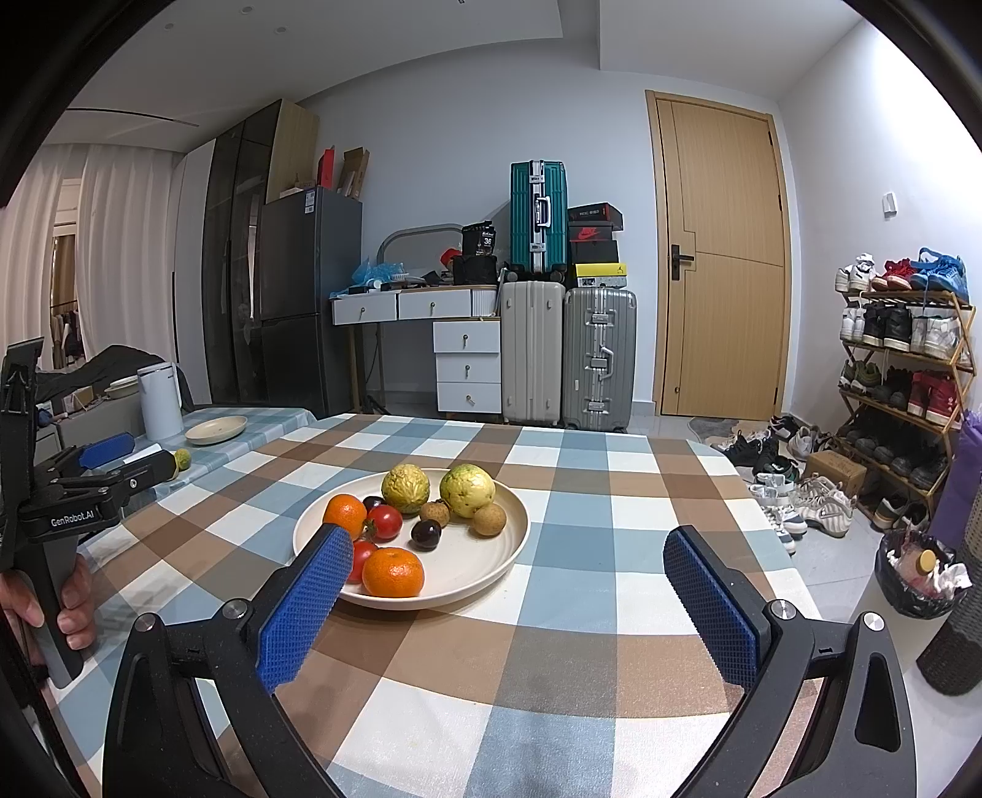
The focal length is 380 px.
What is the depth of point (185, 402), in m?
1.297
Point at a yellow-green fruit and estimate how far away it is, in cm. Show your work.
Pixel: (404, 486)
Edges: (388, 473), (423, 503)
Size in the image = √((423 − 388)² + (503 − 473)²) = 46 px
Actual size ≈ 4.3 cm
Distance from the camera = focal length × actual size ÷ size in the image = 380 × 4.3 ÷ 46 = 35.5 cm
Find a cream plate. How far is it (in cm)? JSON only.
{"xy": [465, 563], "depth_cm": 27.8}
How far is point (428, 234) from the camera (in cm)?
210.8
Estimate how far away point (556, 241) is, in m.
1.673
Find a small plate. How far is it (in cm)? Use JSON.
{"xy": [216, 430], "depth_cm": 79.3}
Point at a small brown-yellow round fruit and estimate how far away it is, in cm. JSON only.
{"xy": [489, 519], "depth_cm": 30.6}
